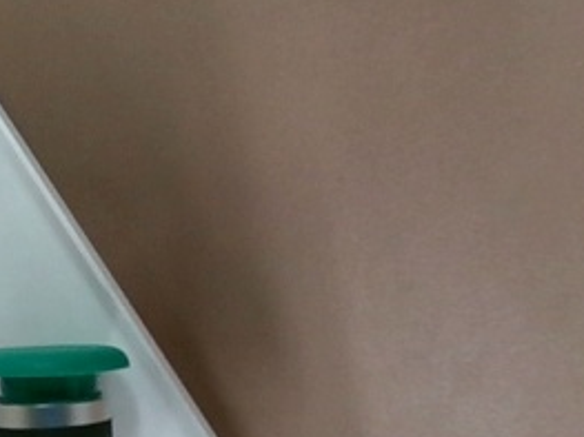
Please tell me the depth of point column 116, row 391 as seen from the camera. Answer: 225 mm
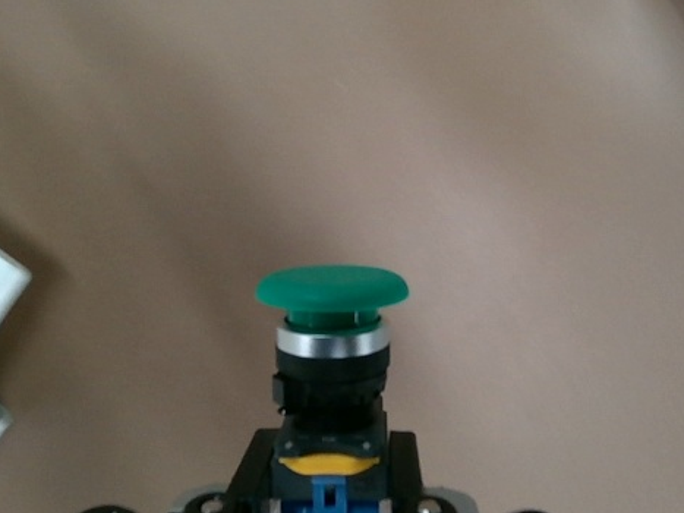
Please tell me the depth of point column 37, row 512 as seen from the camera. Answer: 416 mm
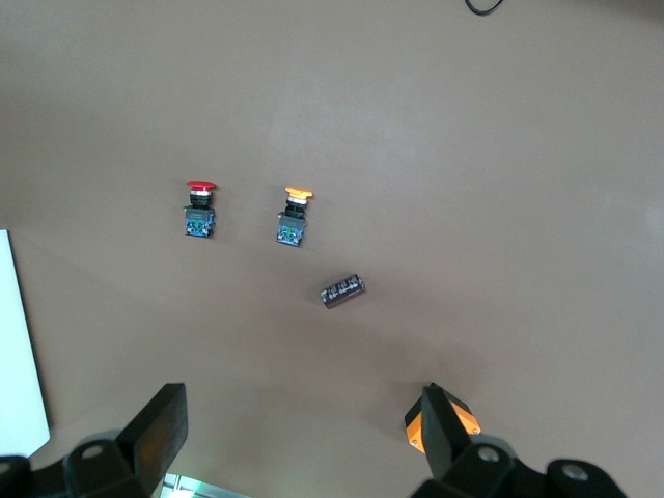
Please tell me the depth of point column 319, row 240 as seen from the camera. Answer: 593 mm
